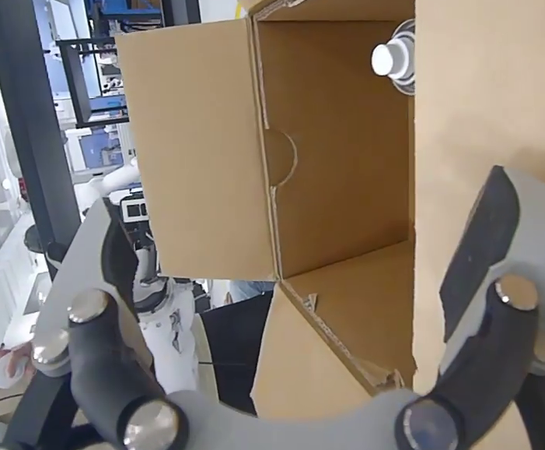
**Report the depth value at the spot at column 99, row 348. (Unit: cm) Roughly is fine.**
8

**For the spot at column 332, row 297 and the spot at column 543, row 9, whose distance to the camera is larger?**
spot at column 332, row 297

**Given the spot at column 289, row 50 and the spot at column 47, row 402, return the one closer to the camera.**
spot at column 47, row 402

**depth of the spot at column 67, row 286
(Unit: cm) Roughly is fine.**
9

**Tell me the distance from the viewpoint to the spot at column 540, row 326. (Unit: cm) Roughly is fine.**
8

